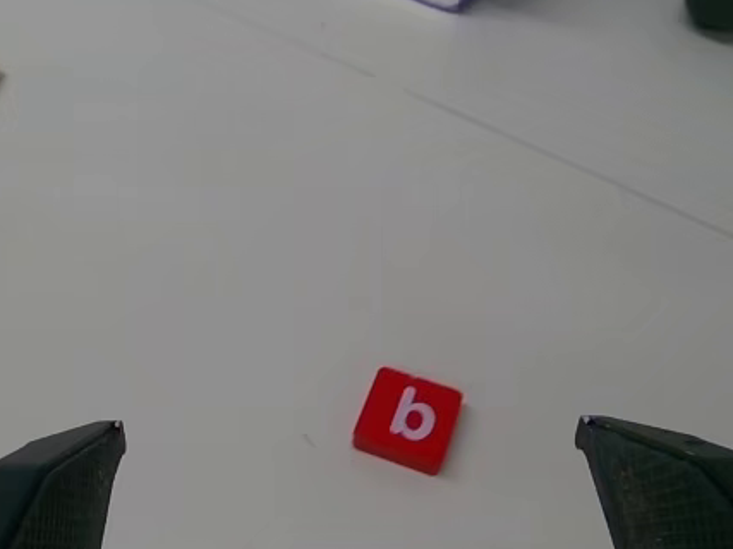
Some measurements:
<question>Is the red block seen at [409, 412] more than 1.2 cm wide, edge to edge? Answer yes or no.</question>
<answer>yes</answer>
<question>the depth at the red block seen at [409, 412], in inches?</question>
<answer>That's 8 in.</answer>
